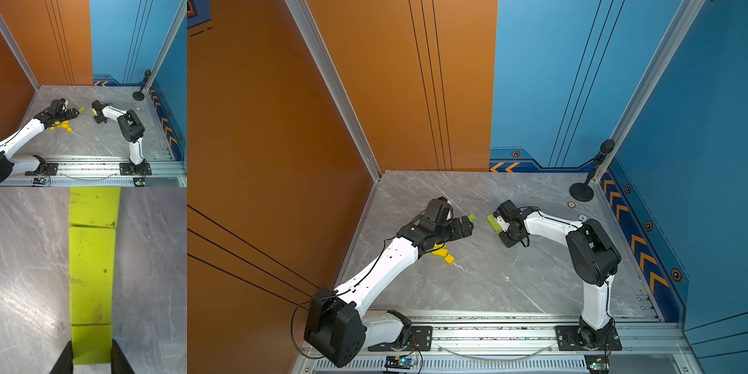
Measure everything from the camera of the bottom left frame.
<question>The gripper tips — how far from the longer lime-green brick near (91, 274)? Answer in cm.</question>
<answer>6.1 cm.</answer>
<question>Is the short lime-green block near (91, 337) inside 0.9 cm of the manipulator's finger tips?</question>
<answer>No.</answer>
